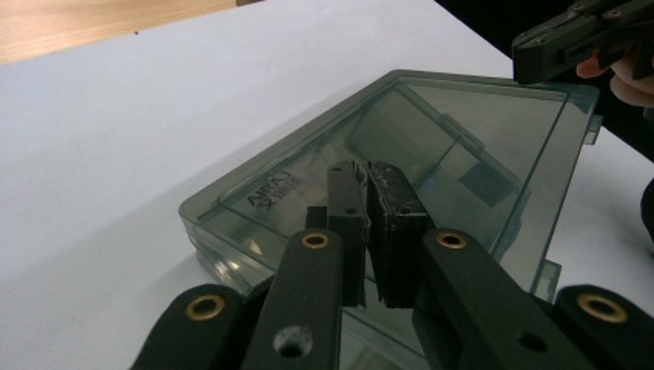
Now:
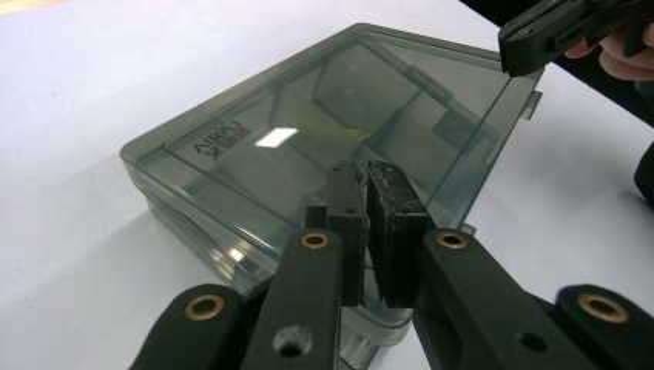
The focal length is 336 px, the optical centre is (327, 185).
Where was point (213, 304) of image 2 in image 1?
on the gripper
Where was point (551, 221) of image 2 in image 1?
[573, 272]
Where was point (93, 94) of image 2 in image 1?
[141, 135]
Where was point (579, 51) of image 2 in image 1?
moved
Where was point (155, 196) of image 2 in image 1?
[207, 250]
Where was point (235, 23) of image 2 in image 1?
[272, 61]
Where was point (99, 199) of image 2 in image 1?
[148, 245]
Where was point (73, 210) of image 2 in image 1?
[124, 256]
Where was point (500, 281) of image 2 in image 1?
on the gripper
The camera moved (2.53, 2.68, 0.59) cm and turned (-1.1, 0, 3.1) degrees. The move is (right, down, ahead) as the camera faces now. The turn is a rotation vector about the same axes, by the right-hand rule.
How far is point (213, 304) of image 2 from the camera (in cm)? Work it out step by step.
Match in image 1: it moves with the camera, so can't triangulate
Depth by eye ≈ 6.1 cm
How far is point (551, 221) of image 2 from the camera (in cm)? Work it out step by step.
Match in image 1: (573, 272)
Lens distortion: small
With the camera's turn undone = (573, 272) rotated by (1.1, 0, -3.1) degrees = (576, 252)
Shift in y = 252 - 221 = 31 px
Pixels from centre = 252 - 185 = 67 px
Depth = (focal length × move down - pixels from centre × move ahead) / shift = (336 × 2.68 - 67 × 0.59) / 31 = (900.48 - 39.53) / 31 = 860.95 / 31 = 27.8 cm
